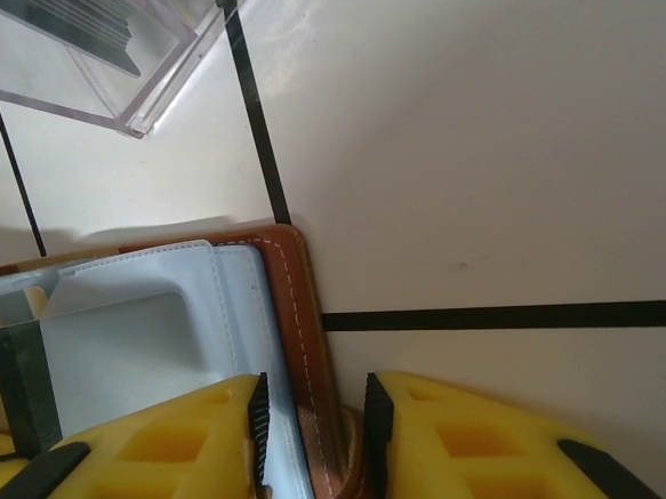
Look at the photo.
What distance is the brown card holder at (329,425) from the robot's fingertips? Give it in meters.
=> I estimate 0.006 m.
